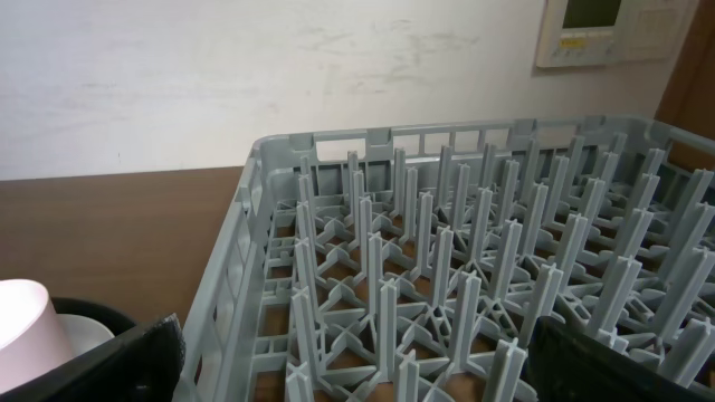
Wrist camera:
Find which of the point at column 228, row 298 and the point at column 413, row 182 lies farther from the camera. point at column 413, row 182
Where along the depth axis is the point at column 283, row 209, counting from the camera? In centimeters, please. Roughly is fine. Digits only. 46
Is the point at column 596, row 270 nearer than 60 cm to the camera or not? yes
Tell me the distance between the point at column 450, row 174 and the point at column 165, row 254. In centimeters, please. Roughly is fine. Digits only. 35
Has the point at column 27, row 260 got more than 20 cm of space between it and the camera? yes
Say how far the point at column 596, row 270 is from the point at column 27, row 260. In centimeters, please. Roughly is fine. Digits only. 61
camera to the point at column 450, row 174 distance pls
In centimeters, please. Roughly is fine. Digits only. 46
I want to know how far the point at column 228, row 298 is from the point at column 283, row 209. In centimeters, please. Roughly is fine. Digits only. 23
